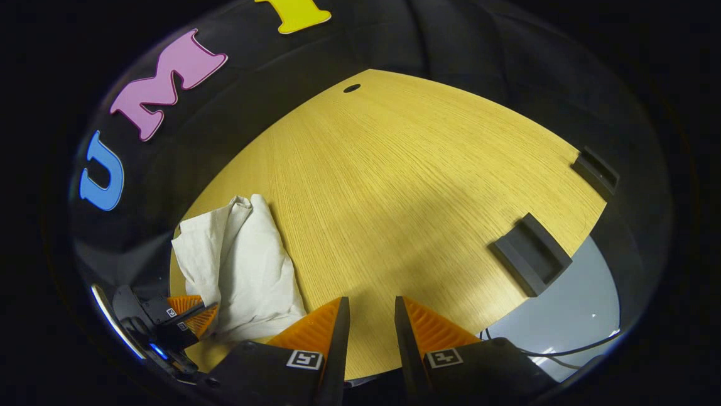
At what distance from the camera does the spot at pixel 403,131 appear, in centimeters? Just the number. 31.3
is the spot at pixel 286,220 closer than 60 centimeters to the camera yes
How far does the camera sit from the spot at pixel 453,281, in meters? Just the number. 0.171
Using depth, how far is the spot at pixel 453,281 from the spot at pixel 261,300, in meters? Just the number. 0.252
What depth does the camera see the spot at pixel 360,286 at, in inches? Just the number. 8.2
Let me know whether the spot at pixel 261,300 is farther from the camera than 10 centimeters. yes
